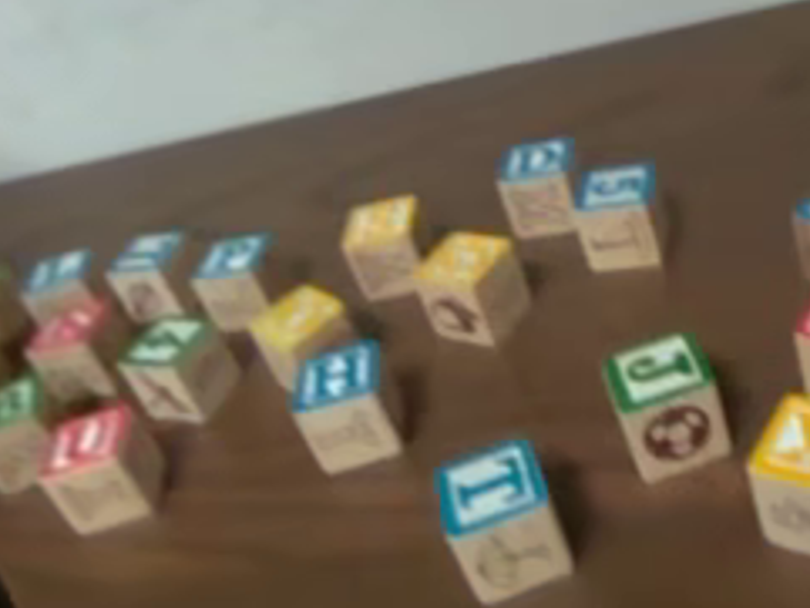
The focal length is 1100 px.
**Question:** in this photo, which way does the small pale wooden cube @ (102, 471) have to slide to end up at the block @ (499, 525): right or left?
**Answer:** right

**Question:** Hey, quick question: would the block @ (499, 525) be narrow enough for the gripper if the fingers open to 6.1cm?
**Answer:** Yes

